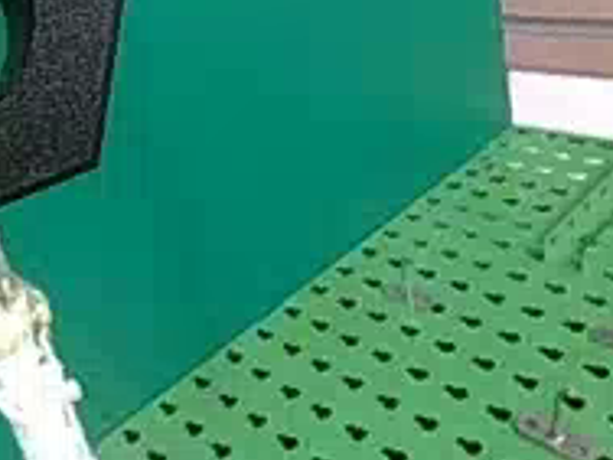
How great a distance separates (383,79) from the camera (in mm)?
970

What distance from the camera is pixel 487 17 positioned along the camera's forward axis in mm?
1098

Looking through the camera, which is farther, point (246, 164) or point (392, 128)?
point (392, 128)

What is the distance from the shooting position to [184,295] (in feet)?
2.702

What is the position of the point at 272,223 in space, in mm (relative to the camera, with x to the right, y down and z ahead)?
(-44, -9, 892)

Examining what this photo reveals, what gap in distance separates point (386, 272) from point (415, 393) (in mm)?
222

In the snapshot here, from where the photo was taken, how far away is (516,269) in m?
0.897

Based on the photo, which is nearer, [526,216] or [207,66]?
[207,66]

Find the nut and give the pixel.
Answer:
(66, 27)

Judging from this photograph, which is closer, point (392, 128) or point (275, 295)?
point (275, 295)

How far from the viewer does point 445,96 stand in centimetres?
107.2

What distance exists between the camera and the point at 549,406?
705mm

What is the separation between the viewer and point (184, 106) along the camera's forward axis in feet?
2.509

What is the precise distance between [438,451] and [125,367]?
34.6 centimetres

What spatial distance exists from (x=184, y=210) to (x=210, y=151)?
0.073m

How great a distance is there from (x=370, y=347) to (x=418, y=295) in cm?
10.6

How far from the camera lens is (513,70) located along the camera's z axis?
1.782 metres

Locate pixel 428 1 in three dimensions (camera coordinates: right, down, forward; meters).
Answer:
(0.174, -0.327, 0.994)
